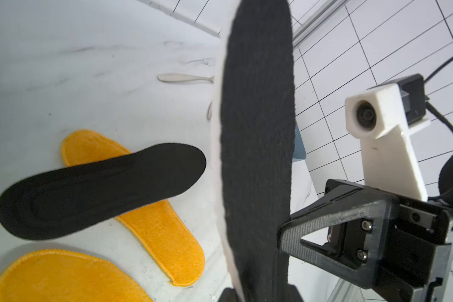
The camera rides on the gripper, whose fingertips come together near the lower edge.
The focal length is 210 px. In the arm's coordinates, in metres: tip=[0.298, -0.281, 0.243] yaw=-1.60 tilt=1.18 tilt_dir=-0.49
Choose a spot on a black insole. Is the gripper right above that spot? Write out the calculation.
Black insole: at (60, 201)
Going straight down, the gripper lands at: (109, 296)
Gap right in the image ≈ -0.072 m
Gap up in the image ≈ 0.081 m
Image right, in the arm's axes = (cos(yaw), sin(yaw)) = (cos(-1.60), sin(-1.60)) = (-0.029, -1.000)
Image up, in the arm's axes = (-sin(yaw), cos(yaw)) = (1.000, -0.029)
Move = gap right × image right + gap up × image up = -0.072 × (-0.029, -1.000) + 0.081 × (1.000, -0.029) = (0.083, 0.070) m
Target = tip + move = (0.298, -0.281) + (0.083, 0.070) = (0.381, -0.211) m
Length of the move = √(0.083² + 0.070²) = 0.109 m
Lined up (within 0.02 m)? 0.109 ≥ 0.02, so no
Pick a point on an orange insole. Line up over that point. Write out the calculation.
Orange insole: at (154, 221)
Going straight down, the gripper lands at: (109, 296)
Gap right in the image ≈ 0.030 m
Gap up in the image ≈ 0.086 m
Image right, in the arm's axes = (cos(yaw), sin(yaw)) = (cos(-1.60), sin(-1.60)) = (-0.029, -1.000)
Image up, in the arm's axes = (-sin(yaw), cos(yaw)) = (1.000, -0.029)
Move = gap right × image right + gap up × image up = 0.030 × (-0.029, -1.000) + 0.086 × (1.000, -0.029) = (0.085, -0.032) m
Target = tip + move = (0.298, -0.281) + (0.085, -0.032) = (0.383, -0.313) m
Length of the move = √(0.085² + (-0.032)²) = 0.091 m
Lined up before the move (within 0.02 m)? 0.091 ≥ 0.02, so no
